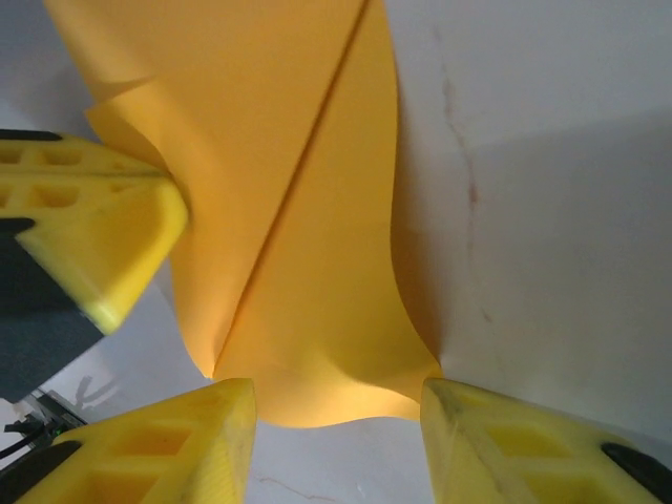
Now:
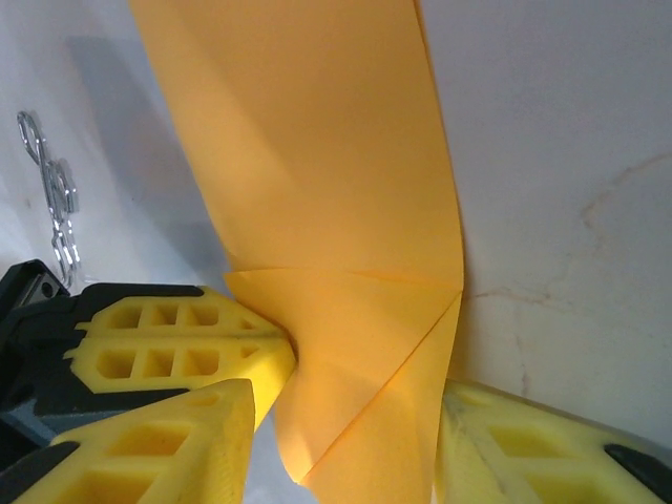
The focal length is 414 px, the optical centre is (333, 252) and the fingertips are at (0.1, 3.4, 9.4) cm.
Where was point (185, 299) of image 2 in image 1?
[35, 143]
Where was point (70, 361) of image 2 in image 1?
out of view
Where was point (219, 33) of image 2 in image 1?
out of view
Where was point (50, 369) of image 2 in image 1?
out of view
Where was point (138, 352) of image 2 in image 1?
out of view
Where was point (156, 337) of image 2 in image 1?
out of view
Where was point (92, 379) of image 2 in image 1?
out of view
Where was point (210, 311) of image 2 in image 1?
[70, 154]
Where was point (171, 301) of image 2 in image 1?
[15, 144]
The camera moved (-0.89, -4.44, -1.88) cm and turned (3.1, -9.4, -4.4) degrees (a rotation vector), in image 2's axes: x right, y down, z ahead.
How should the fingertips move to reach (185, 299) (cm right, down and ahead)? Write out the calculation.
Match in image 1: (35, 143)
Lens distortion: small
Without the rotation = (35, 143) rotated by (-3.1, 9.4, 4.4) degrees = (138, 158)
Disparity in y = 158 − 299 = -141 px
Pixels from centre = 158 − 252 = -94 px
Depth = (focal length × move down − pixels from centre × move ahead) ÷ disparity = (414 × (-4.44) − (-94) × (-1.88)) ÷ (-141) = (-1838.16 − 176.72) ÷ (-141) = -2014.88 ÷ (-141) = 14.3 cm
Right of the camera = (x − centre x) × depth ÷ focal length = (185 − 333) × 14.3 ÷ 414 = -5.1 cm
Down from the camera = (y − centre y) × depth ÷ focal length = (299 − 252) × 14.3 ÷ 414 = 1.6 cm
Offset = (right, down, depth) − fingertips = (-5.1, 1.6, 14.3) − (0.1, 3.4, 9.4) = (-5.2, -1.8, 4.9) cm
Would closing now pinch that exact spot? no
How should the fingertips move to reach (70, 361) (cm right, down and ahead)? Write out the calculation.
Match in image 1: out of view, so can't triangulate
Estimated depth ≈ 11.8 cm
Right of the camera = (x − centre x) × depth ÷ focal length = (70 − 333) × 11.8 ÷ 414 = -7.5 cm
Down from the camera = (y − centre y) × depth ÷ focal length = (361 − 252) × 11.8 ÷ 414 = 3.1 cm
Offset = (right, down, depth) − fingertips = (-7.5, 3.1, 11.8) − (0.1, 3.4, 9.4) = (-7.6, -0.3, 2.4) cm
Would closing now pinch that exact spot? no
